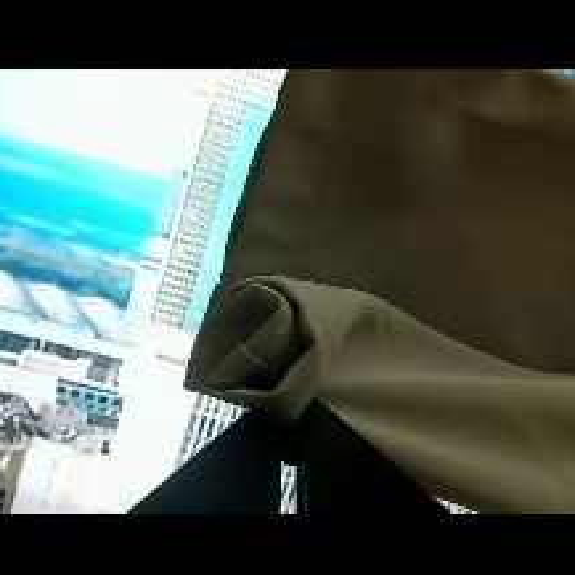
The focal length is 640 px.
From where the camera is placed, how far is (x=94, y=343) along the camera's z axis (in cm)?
22.8

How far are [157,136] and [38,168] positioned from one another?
0.141 ft

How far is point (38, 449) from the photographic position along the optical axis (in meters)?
0.23

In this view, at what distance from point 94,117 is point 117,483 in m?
0.13

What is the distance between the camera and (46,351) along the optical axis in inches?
8.95

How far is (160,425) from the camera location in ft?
0.76

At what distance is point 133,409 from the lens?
0.23 m

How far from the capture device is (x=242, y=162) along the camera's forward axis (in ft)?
0.73

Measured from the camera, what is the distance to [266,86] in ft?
0.72

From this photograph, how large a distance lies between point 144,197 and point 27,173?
0.135 feet

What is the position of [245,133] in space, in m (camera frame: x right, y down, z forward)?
(-0.015, -0.053, 0.222)

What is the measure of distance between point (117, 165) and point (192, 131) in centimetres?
2.9

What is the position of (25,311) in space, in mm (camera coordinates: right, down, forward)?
(-94, 9, 225)

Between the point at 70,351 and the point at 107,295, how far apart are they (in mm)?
25

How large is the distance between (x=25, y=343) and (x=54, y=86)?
91 mm

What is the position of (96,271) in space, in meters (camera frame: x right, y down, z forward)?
(-0.068, -0.006, 0.225)

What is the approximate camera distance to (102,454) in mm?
232

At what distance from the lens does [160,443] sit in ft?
0.76
